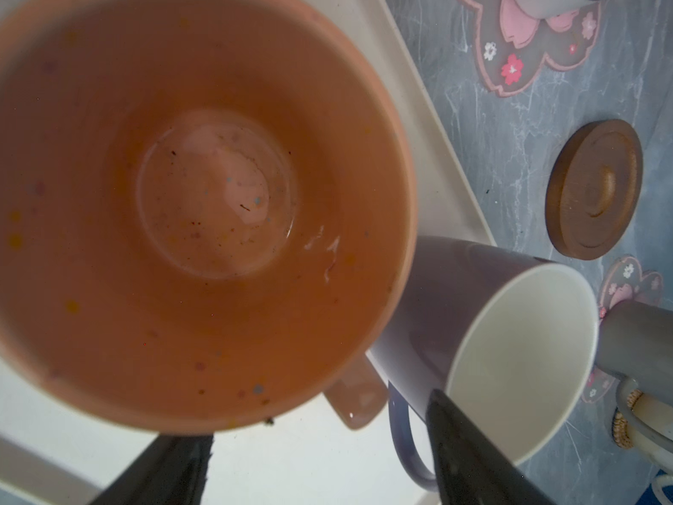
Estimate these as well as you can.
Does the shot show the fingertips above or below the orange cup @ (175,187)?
below

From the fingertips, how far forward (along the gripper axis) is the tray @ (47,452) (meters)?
0.022

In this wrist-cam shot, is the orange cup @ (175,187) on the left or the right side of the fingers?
left

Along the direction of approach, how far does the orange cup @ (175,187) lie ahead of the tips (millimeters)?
65

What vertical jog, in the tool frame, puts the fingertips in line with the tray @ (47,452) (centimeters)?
down by 6.0

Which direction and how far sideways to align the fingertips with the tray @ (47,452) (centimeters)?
left by 13.1

